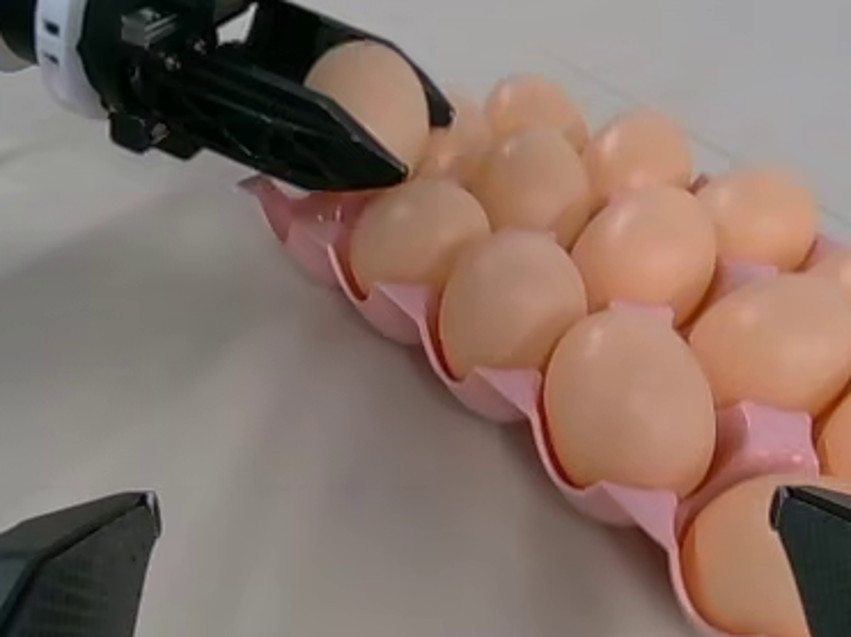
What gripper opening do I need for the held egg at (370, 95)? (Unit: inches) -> Just about 1.5in.
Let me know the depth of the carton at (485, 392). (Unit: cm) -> It's about 24.1cm away.
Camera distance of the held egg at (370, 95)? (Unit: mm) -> Around 261mm.
